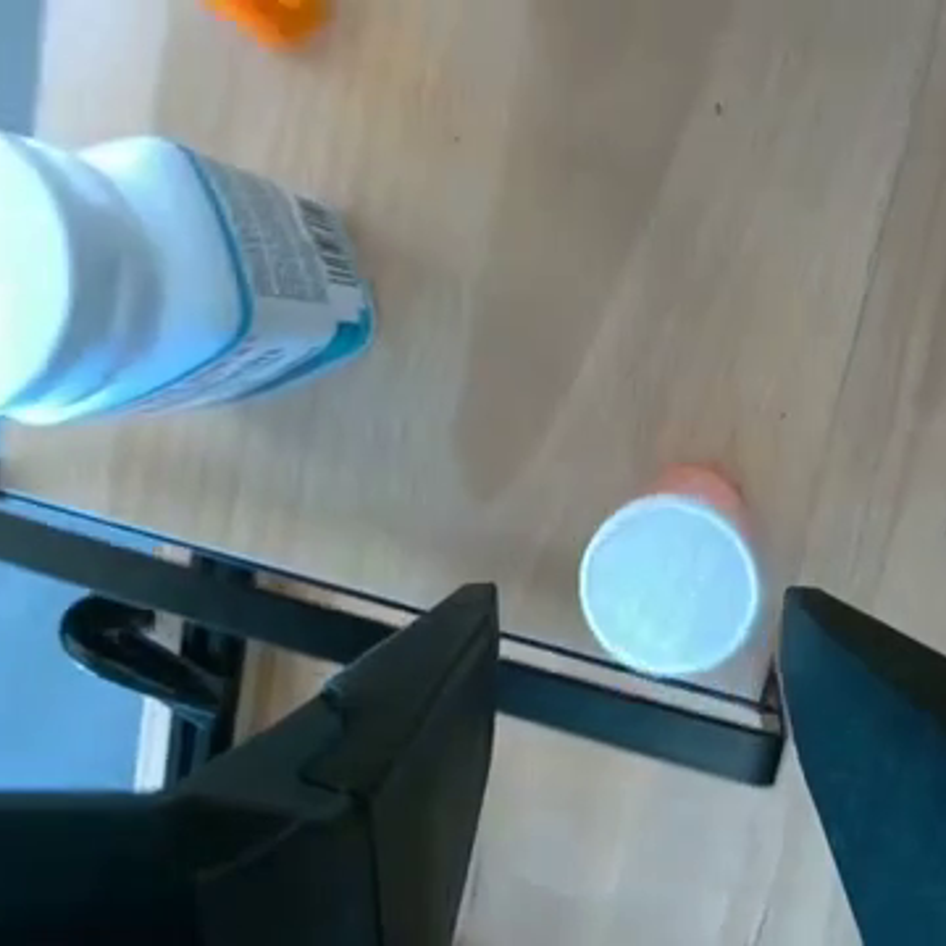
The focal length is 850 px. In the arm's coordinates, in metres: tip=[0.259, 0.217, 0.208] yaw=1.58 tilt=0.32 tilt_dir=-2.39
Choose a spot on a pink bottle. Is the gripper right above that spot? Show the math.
Pink bottle: at (671, 579)
Going straight down, the gripper lands at: (681, 575)
Error right in the image ≈ -0.002 m
Error up in the image ≈ -0.001 m
Image right, in the arm's axes = (cos(yaw), sin(yaw)) = (cos(1.58), sin(1.58)) = (-0.009, 1.000)
Image up, in the arm's axes = (-sin(yaw), cos(yaw)) = (-1.000, -0.009)
Move = error right * image right + error up * image up = -0.002 * (-0.009, 1.000) + (-0.001) * (-1.000, -0.009) = (0.001, -0.002) m
Target = tip + move = (0.259, 0.217) + (0.001, -0.002) = (0.260, 0.215) m
Length of the move = sqrt(0.001^2 + (-0.002)^2) = 0.002 m
Lined up (within 0.02 m)? 0.002 < 0.02, so yes
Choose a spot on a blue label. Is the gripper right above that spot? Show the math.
Blue label: at (279, 345)
Going straight down, the gripper lands at: (681, 575)
Error right in the image ≈ -0.073 m
Error up in the image ≈ 0.038 m
Image right, in the arm's axes = (cos(yaw), sin(yaw)) = (cos(1.58), sin(1.58)) = (-0.009, 1.000)
Image up, in the arm's axes = (-sin(yaw), cos(yaw)) = (-1.000, -0.009)
Move = error right * image right + error up * image up = -0.073 * (-0.009, 1.000) + 0.038 * (-1.000, -0.009) = (-0.037, -0.073) m
Target = tip + move = (0.259, 0.217) + (-0.037, -0.073) = (0.222, 0.144) m
Length of the move = sqrt((-0.037)^2 + (-0.073)^2) = 0.082 m
Lined up (within 0.02 m)? 0.082 >= 0.02, so no
